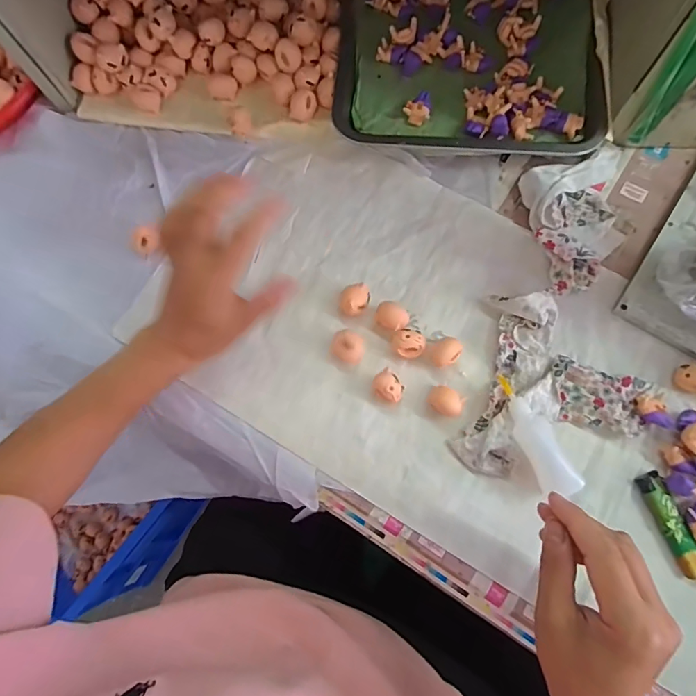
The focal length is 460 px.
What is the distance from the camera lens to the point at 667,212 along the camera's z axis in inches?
17.00

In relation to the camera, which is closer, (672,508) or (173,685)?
(173,685)

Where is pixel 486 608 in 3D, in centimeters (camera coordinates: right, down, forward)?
(11.2, 21.0, 36.8)

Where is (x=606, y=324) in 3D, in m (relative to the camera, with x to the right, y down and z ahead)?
(0.237, -0.022, 0.416)

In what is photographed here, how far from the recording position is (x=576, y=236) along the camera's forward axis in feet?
1.373

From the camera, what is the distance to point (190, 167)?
18.43 inches

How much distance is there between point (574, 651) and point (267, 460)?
0.854 ft

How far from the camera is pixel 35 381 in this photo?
0.420m

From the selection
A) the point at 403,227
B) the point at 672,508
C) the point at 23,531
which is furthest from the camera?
the point at 403,227

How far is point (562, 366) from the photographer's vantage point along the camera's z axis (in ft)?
1.304

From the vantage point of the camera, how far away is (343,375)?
41.7cm

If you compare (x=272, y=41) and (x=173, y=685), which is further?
(x=272, y=41)

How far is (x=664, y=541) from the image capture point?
1.188 feet

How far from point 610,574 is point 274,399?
0.279 m

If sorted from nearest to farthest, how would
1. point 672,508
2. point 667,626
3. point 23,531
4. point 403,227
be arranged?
point 667,626 → point 23,531 → point 672,508 → point 403,227

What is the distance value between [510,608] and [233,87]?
553 mm

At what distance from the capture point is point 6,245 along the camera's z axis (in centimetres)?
44.3

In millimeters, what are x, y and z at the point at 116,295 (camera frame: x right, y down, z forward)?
(-223, -50, 438)

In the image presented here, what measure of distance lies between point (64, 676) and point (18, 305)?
12.67 inches

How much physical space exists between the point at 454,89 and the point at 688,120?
216 millimetres

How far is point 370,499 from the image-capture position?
0.391 m

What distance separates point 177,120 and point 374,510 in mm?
440

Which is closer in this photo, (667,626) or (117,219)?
(667,626)
